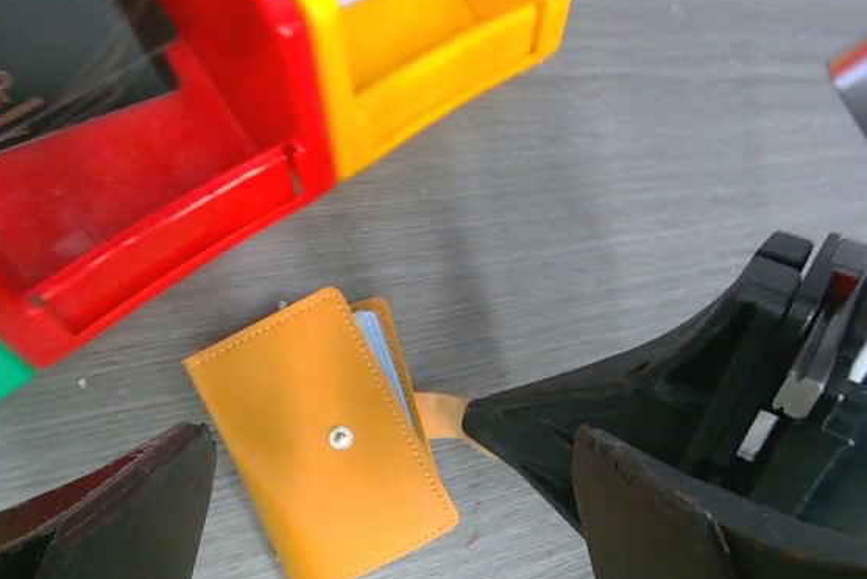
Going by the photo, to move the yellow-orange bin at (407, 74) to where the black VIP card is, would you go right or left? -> left
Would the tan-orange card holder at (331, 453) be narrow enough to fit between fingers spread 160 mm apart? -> Yes.
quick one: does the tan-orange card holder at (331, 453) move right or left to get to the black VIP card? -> left
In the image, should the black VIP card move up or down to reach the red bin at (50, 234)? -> down
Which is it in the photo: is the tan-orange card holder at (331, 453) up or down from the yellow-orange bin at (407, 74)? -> down
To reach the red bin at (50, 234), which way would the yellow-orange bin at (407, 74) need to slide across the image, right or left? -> left
